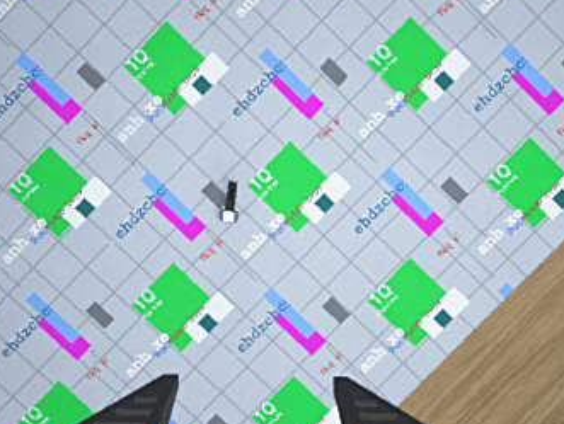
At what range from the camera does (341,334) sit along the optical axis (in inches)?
17.46

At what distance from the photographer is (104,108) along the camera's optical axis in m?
0.40

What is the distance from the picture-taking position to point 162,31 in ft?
1.29

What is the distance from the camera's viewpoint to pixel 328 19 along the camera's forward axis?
15.88 inches

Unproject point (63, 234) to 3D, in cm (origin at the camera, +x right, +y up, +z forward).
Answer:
(-20.6, -2.0, 41.1)

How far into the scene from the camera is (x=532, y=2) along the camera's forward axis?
0.41m

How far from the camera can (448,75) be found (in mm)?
419

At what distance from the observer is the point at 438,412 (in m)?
1.33

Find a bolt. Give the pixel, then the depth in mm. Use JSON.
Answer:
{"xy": [230, 205], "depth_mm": 408}

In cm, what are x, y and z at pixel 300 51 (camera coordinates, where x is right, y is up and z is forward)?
(1.6, 14.8, 40.5)

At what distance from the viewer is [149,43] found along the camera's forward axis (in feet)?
1.29
